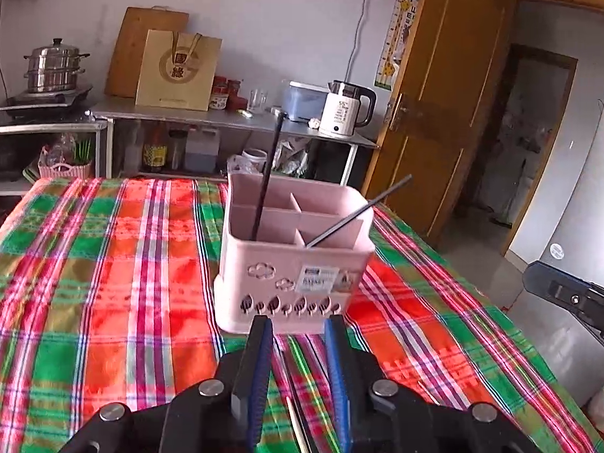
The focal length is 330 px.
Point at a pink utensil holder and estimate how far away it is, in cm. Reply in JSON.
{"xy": [285, 281], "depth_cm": 31.3}
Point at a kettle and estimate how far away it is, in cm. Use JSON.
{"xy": [339, 120], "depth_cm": 128.4}
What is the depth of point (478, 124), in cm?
166.5
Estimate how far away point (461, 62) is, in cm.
135.3
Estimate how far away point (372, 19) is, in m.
1.488
